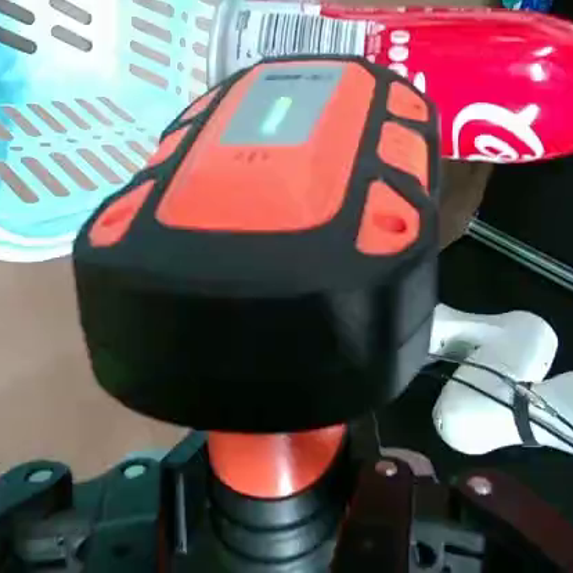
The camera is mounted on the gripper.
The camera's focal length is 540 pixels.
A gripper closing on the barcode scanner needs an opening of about 55 mm.
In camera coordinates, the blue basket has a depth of 418 mm.
